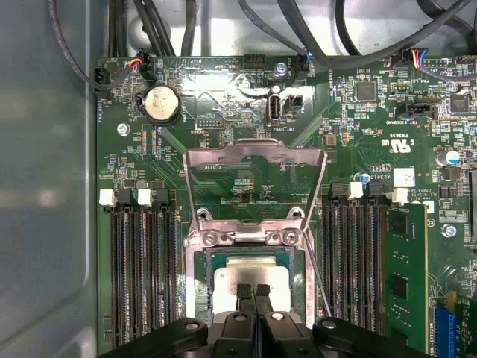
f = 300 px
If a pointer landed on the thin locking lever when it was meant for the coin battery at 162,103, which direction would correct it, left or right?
Left
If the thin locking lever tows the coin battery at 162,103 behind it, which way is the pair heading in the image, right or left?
Right
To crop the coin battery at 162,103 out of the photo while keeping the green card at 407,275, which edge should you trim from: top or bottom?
Top
